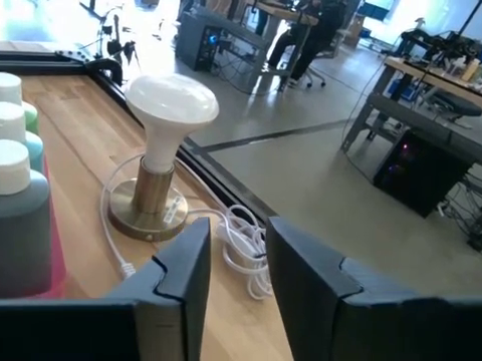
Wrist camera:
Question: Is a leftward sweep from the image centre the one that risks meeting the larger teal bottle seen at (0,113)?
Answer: yes

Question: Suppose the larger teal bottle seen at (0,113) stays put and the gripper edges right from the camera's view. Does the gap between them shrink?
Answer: no

